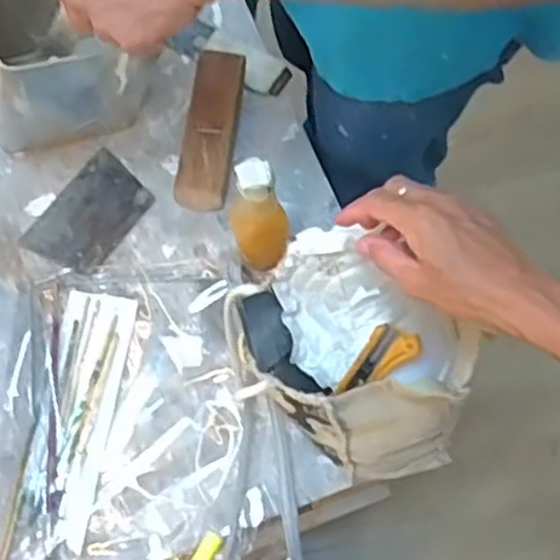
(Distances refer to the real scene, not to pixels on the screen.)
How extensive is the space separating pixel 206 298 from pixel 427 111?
12.13 inches

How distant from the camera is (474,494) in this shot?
1317mm

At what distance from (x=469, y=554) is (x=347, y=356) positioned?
0.768 m

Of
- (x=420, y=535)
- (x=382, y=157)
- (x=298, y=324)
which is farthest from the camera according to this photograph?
(x=420, y=535)

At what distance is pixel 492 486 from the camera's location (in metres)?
1.317

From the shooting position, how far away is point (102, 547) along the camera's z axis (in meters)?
0.731

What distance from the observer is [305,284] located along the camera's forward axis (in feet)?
2.233

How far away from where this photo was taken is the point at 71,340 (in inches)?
30.96

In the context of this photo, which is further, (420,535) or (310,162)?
(420,535)

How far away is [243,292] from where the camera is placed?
651 mm

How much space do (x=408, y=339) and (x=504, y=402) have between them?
2.373 ft

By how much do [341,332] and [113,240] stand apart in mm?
289

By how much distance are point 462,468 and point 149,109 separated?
0.824m

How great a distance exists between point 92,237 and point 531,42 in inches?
18.95

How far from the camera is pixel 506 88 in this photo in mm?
1486

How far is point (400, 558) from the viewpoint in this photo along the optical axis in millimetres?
1308

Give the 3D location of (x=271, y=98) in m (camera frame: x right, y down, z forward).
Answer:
(-0.010, -0.210, 0.880)

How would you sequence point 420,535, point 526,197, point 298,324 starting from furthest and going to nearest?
point 526,197, point 420,535, point 298,324

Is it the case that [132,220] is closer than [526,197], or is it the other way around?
[132,220]

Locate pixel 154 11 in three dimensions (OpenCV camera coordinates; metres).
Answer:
(-0.083, -0.177, 0.497)

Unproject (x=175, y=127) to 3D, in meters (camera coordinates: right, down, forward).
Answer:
(-0.121, -0.178, 0.884)

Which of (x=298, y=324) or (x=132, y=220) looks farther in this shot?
(x=132, y=220)

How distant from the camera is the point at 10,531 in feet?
2.392
